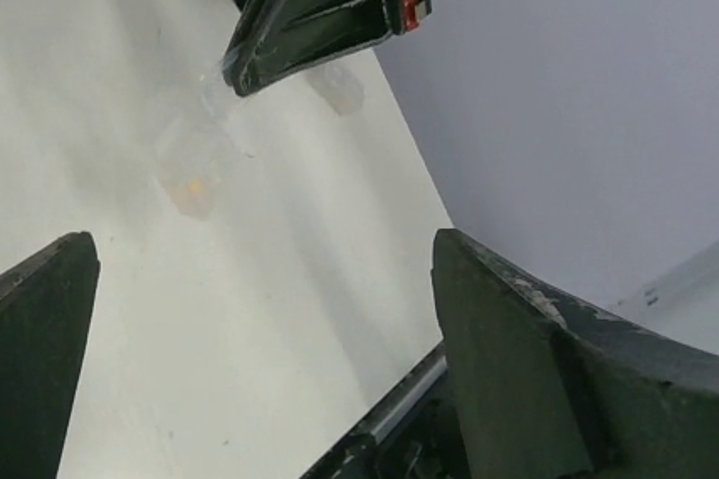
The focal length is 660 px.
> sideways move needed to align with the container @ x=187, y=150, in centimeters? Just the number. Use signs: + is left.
5.3
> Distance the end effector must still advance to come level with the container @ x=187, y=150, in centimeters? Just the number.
20.6
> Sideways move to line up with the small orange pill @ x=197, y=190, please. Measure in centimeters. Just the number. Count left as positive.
4.5
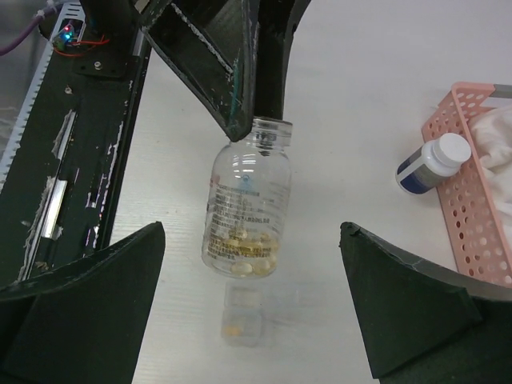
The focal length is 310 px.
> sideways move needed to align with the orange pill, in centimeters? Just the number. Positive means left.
2.3
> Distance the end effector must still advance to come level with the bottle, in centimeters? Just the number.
2.2
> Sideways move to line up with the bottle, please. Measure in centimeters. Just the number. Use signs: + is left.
0.4
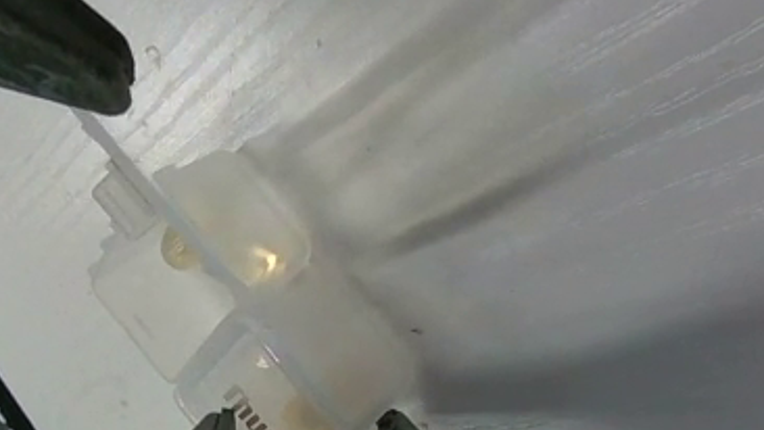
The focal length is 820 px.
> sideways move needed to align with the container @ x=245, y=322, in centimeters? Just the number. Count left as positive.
1.0
